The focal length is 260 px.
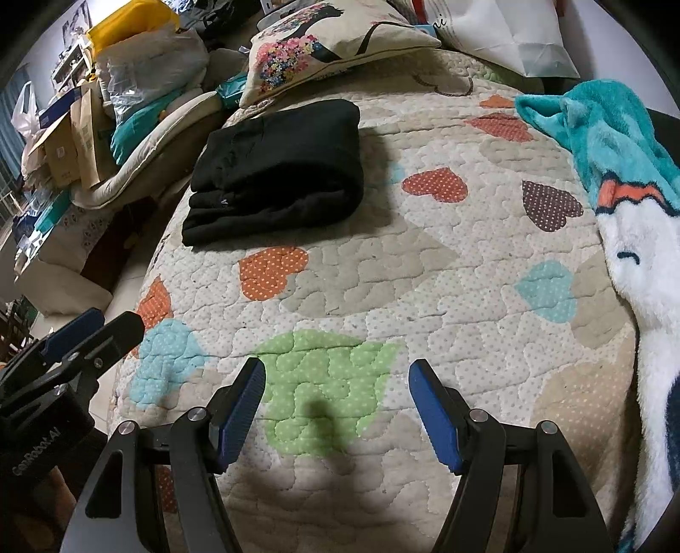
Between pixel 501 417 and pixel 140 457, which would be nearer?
pixel 140 457

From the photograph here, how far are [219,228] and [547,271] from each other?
28.1cm

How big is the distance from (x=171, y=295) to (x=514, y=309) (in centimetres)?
28.8

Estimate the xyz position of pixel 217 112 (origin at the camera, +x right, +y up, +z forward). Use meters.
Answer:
(-0.278, 0.422, 0.457)

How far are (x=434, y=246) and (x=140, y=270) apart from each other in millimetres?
1136

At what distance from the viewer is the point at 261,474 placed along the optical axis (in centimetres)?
11.9

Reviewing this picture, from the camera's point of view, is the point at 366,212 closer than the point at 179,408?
No

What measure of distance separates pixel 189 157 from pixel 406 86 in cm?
50.5

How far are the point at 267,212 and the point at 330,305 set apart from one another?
10.0 centimetres

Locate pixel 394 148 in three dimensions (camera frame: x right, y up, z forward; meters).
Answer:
(0.068, 0.171, 0.270)

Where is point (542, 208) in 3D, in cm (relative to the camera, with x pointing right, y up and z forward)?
(19.2, 7.9, 17.8)

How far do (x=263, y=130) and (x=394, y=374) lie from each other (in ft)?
0.94

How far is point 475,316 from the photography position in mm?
149

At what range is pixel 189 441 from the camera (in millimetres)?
60

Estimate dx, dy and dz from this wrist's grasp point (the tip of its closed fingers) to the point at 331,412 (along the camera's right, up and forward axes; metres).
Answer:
(-0.004, -0.030, 0.006)

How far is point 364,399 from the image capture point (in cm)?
13.6

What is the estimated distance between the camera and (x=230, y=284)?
207 millimetres

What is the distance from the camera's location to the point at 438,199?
0.21 metres

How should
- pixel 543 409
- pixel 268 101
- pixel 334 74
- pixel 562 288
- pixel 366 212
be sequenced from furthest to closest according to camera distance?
pixel 268 101, pixel 334 74, pixel 366 212, pixel 562 288, pixel 543 409

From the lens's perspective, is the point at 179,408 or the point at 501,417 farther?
the point at 179,408

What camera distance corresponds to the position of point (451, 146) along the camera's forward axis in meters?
0.25

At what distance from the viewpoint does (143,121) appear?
0.42m

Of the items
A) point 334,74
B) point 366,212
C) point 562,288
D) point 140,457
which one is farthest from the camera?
point 334,74

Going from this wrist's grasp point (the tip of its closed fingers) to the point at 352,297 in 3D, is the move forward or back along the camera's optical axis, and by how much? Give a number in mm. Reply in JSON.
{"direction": "forward", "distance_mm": 48}

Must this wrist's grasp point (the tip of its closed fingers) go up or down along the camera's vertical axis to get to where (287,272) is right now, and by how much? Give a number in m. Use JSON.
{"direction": "up", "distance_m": 0.052}

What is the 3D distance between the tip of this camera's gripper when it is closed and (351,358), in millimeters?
25

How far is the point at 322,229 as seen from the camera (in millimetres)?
220
